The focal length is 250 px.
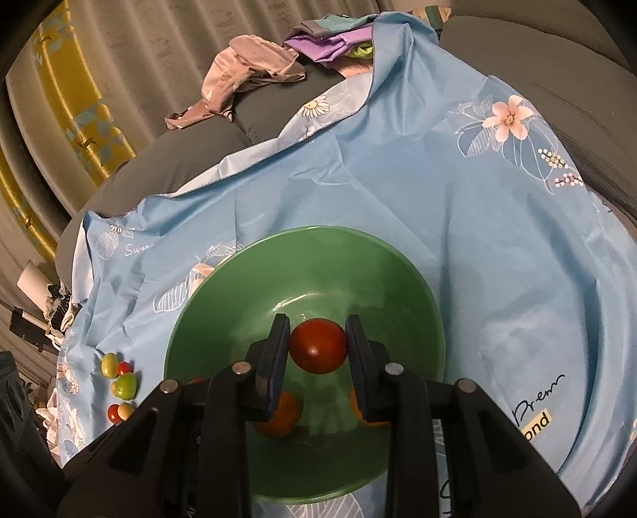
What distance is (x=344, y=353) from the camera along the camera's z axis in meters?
0.111

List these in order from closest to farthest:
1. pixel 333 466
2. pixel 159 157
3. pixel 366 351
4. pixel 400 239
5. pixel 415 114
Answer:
pixel 366 351 → pixel 333 466 → pixel 400 239 → pixel 415 114 → pixel 159 157

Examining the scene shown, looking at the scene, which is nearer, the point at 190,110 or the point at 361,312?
the point at 361,312

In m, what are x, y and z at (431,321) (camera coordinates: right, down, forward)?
(0.064, 0.035, 0.126)

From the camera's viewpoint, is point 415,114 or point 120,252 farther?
point 120,252

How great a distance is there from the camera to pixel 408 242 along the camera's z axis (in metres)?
0.264

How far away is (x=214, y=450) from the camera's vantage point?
4.2 cm

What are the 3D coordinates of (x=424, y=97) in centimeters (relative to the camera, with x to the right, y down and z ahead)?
(22.9, -35.5, 40.9)

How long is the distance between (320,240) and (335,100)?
1.253 ft

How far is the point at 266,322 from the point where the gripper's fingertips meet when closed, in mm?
126

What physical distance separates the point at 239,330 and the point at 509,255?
302 millimetres

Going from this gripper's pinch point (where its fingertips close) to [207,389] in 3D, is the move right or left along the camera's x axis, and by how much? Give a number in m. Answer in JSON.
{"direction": "left", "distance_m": 0.040}

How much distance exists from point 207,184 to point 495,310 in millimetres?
555

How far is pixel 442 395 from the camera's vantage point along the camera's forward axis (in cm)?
6.6

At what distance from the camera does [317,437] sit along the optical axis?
15.7 cm

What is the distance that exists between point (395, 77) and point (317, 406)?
1.901 ft

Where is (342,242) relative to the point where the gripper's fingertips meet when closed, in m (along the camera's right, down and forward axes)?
(0.017, -0.051, 0.070)

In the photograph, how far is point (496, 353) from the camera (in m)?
0.154

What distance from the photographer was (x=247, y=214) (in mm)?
398

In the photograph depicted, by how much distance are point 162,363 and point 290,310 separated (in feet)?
0.667

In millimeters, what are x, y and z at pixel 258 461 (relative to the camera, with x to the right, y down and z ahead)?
(-46, 152, 135)

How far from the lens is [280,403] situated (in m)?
0.157

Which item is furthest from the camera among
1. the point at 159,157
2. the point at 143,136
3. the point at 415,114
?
the point at 143,136

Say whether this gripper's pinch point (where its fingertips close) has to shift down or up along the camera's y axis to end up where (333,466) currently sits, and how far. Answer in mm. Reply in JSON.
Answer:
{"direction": "down", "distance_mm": 109}

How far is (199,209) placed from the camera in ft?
1.677

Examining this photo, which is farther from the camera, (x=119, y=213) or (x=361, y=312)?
(x=119, y=213)

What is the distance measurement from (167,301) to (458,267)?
0.368 metres
